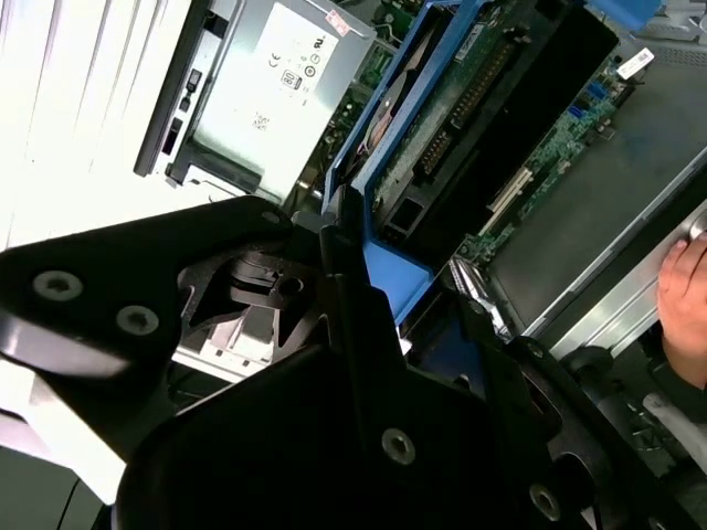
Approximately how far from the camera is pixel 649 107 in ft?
1.286

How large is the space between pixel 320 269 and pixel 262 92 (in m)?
0.213

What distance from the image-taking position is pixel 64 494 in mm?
1059

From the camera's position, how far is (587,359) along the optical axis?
61.1cm

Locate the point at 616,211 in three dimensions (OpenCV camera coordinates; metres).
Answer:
(0.214, -0.042, 0.351)

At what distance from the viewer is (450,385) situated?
0.294 feet

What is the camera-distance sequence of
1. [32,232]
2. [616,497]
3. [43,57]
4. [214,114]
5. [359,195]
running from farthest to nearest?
[32,232] > [43,57] > [214,114] > [359,195] > [616,497]

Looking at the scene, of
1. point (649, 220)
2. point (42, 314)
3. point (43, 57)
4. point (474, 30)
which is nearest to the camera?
point (42, 314)

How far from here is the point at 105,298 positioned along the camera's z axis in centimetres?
6.9

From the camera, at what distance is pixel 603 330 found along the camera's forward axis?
597 mm

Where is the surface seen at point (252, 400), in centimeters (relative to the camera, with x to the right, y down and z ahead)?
(-1.6, 2.2, 6.9)

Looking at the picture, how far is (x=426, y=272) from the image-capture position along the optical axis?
0.136m

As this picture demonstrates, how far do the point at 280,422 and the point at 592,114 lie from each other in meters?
0.472

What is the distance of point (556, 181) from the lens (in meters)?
0.465

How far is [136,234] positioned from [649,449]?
2318mm

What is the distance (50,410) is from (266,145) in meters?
0.256

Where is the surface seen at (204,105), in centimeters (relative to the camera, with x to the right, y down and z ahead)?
(-9.6, -10.3, 28.4)

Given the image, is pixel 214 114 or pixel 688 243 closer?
pixel 214 114

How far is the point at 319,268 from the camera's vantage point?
0.110 metres

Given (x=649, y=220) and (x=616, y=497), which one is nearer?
(x=616, y=497)

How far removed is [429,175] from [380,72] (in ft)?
1.037

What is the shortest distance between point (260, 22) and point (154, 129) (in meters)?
0.096
